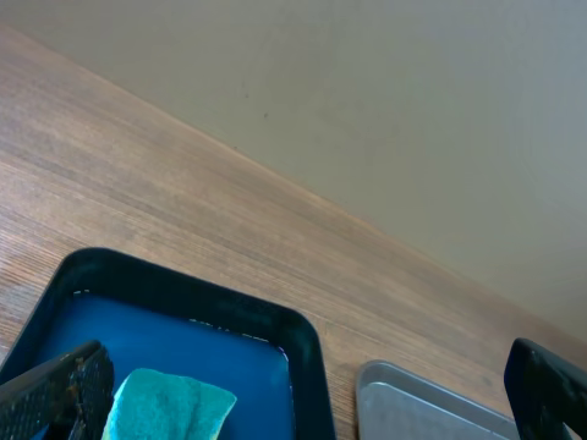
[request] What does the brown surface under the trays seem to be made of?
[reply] It seems to be made of wood, or something with a wood-grain finish.
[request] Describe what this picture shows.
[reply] A wood-grain surface beside a plain pale area holds a dark-rimmed blue tray with a teal item in it and part of a grey tray, with black gripper fingers at the edges.
[request] How far back from the lens is the blue tray at (x=173, y=330), in m? Tell me briefly.
[reply] 0.292 m.
[request] Does the gap between the lens and the surface at (x=94, y=258) exceed 0.1 m? Answer yes or no.
[reply] Yes.
[request] Need depth of the spot at (x=168, y=403) from the camera. Measure in m. Answer in a sentence.
[reply] That's 0.218 m.
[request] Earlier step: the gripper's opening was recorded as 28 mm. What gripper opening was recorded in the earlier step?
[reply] 28 mm
